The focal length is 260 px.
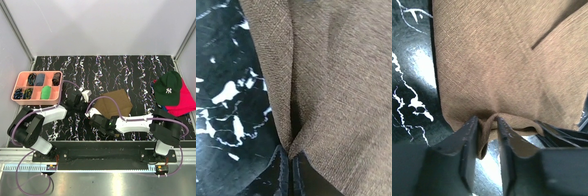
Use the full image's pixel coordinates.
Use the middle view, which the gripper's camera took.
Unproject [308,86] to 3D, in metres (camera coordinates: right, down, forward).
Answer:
(0.007, -0.006, 0.141)

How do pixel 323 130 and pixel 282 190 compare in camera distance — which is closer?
pixel 282 190

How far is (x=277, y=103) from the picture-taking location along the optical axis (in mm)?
134

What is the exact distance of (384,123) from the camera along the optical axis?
0.16 meters

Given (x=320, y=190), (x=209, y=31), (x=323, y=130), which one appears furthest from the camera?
(x=323, y=130)

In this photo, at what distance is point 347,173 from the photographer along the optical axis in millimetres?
156

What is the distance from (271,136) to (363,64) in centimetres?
6.5

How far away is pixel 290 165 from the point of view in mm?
116

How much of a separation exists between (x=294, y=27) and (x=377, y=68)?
0.05 meters

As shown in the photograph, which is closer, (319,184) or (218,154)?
(319,184)

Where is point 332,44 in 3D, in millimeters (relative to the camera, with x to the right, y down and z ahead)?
(20, -28, 140)

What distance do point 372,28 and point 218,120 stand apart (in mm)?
95

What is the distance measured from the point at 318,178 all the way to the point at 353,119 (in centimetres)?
6.5

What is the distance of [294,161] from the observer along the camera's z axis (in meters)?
0.12

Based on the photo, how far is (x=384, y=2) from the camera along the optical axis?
14.2 centimetres

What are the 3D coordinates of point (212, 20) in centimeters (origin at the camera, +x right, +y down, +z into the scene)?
(-3.8, -3.6, 12.7)

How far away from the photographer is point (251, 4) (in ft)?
0.41

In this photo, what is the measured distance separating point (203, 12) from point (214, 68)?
26 mm

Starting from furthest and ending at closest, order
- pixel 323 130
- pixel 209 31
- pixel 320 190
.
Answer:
pixel 323 130 > pixel 209 31 > pixel 320 190

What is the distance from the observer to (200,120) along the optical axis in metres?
0.14

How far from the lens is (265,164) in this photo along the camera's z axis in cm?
15.0

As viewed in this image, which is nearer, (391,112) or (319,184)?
(319,184)
